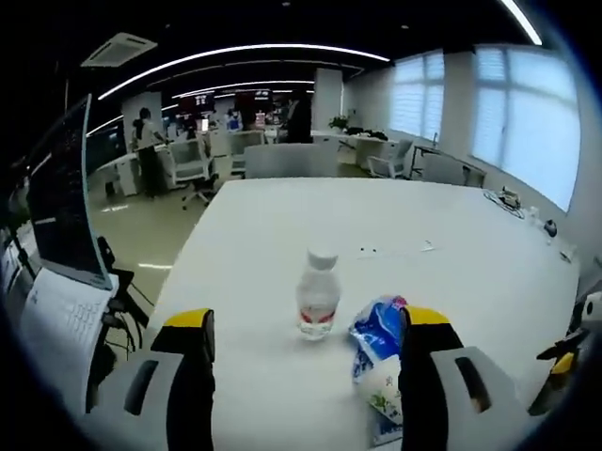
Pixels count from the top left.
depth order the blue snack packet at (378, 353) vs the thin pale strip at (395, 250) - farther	the thin pale strip
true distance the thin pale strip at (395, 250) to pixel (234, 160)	228.8 cm
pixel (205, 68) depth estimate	331.0 cm
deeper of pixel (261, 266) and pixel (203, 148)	pixel (203, 148)
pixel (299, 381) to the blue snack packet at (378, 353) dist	12.3 cm
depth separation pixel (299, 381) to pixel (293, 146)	79.7 cm
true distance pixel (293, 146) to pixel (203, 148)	162.6 cm
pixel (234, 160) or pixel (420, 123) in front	pixel (234, 160)
